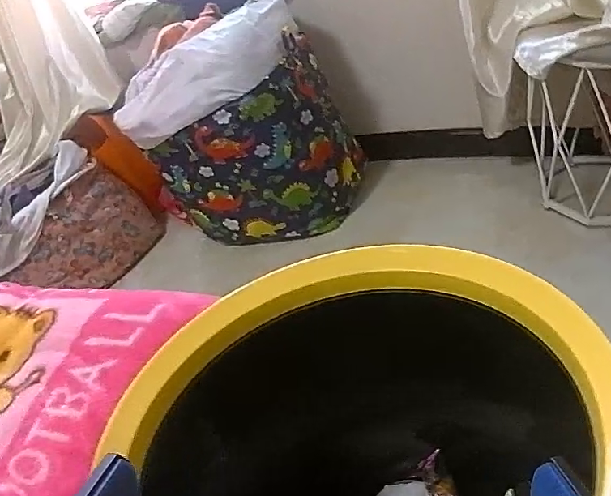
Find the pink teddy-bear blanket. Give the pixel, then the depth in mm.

(55, 346), 395 millimeters

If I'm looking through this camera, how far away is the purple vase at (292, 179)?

There isn't a purple vase in this view.

